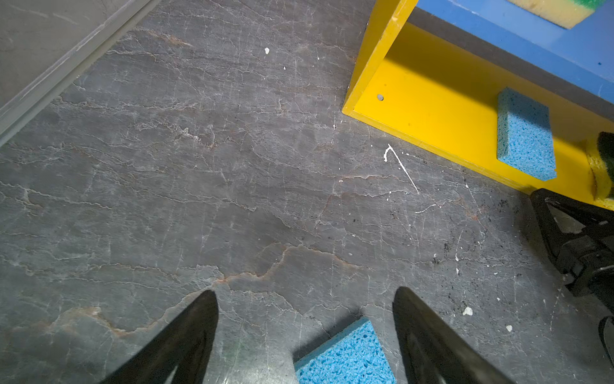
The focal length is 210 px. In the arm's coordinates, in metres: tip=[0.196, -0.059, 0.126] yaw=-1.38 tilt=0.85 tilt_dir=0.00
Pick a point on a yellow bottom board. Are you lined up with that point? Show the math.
Yellow bottom board: at (440, 87)
Going straight down, the gripper lands at: (278, 287)
Offset right in the picture ≈ 0.223 m
Offset up in the picture ≈ 0.244 m
Picture right, in the arm's axes = (cos(yaw), sin(yaw)) = (cos(-1.38), sin(-1.38)) = (0.190, -0.982)
Picture up, in the arm's axes = (-sin(yaw), cos(yaw)) = (0.982, 0.190)
Move = offset right · picture right + offset up · picture up = 0.223 · (0.190, -0.982) + 0.244 · (0.982, 0.190) = (0.282, -0.173) m
Target = tip + move = (0.196, -0.059) + (0.282, -0.173) = (0.478, -0.232) m
Distance to move = √(0.282² + (-0.173)²) = 0.331 m
Lined up (within 0.02 m)? 0.331 ≥ 0.02, so no
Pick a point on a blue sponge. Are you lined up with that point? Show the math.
Blue sponge: at (525, 149)
Going straight down, the gripper lands at: (278, 287)
Offset right in the picture ≈ 0.324 m
Offset up in the picture ≈ 0.152 m
Picture right, in the arm's axes = (cos(yaw), sin(yaw)) = (cos(-1.38), sin(-1.38)) = (0.190, -0.982)
Picture up, in the arm's axes = (-sin(yaw), cos(yaw)) = (0.982, 0.190)
Move = offset right · picture right + offset up · picture up = 0.324 · (0.190, -0.982) + 0.152 · (0.982, 0.190) = (0.211, -0.289) m
Target = tip + move = (0.196, -0.059) + (0.211, -0.289) = (0.407, -0.348) m
Distance to move = √(0.211² + (-0.289)²) = 0.358 m
Lined up (within 0.02 m)? 0.358 ≥ 0.02, so no
